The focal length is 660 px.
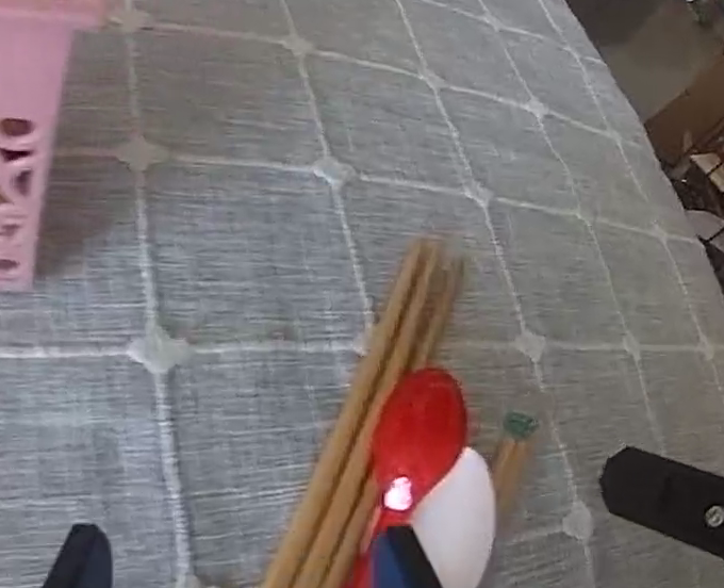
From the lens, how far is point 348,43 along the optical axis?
288mm

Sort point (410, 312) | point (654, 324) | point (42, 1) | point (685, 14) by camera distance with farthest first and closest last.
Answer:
point (685, 14) → point (654, 324) → point (410, 312) → point (42, 1)

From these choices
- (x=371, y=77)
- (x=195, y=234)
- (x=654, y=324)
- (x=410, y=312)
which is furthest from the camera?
(x=654, y=324)

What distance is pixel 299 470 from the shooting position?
178 mm

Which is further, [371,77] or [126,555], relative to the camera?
[371,77]

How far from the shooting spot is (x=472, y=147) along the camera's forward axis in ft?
0.967

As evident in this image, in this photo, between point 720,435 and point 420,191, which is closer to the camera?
point 420,191

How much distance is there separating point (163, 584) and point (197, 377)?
0.189 ft

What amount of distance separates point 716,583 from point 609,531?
0.080 m

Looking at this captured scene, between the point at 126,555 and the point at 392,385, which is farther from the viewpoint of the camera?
the point at 392,385

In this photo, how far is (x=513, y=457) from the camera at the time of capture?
0.216 metres

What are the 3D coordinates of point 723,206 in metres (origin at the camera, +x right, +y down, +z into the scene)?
(0.358, -0.095, 0.571)

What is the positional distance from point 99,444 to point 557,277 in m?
0.204

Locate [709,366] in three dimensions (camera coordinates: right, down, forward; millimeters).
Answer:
(190, 33, 318)

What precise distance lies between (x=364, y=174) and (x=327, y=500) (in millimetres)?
128

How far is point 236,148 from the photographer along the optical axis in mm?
224

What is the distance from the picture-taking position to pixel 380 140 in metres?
0.265

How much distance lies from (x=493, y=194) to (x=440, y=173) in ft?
0.092

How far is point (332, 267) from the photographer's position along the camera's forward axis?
0.219 metres

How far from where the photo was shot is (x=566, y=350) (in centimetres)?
26.0

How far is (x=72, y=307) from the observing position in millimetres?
167

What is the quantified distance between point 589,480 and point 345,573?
0.116 meters

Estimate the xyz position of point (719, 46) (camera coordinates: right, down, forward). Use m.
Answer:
(1.467, -1.016, 2.224)
